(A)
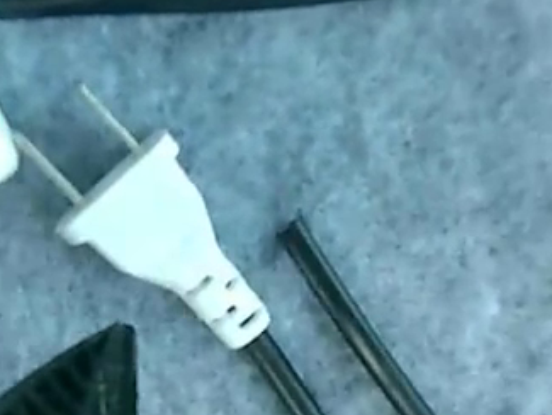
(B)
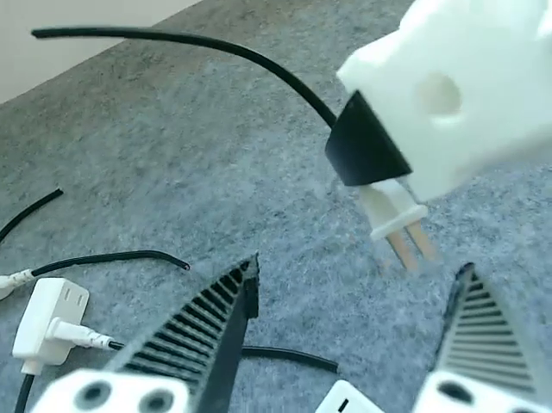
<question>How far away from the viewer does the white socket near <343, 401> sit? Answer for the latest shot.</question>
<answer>about 17.8 centimeters</answer>
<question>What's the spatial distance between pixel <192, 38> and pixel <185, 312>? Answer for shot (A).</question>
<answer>about 4.7 centimeters</answer>
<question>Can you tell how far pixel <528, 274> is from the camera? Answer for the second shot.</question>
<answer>about 20.4 centimeters</answer>
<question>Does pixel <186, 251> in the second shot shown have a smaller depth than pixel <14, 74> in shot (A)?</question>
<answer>no</answer>
